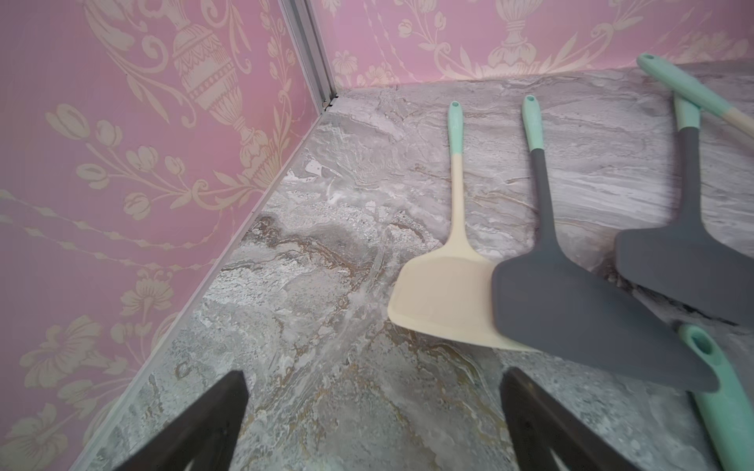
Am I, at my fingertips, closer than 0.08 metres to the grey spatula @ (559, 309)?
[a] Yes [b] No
b

